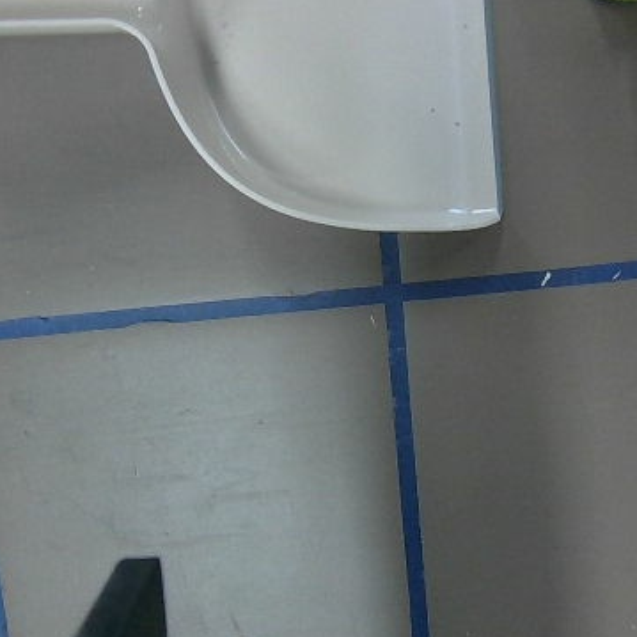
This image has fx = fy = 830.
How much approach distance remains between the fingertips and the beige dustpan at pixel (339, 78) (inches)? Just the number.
11.8
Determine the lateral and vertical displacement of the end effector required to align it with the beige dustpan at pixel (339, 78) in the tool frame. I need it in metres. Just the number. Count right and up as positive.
[-0.025, 0.125]
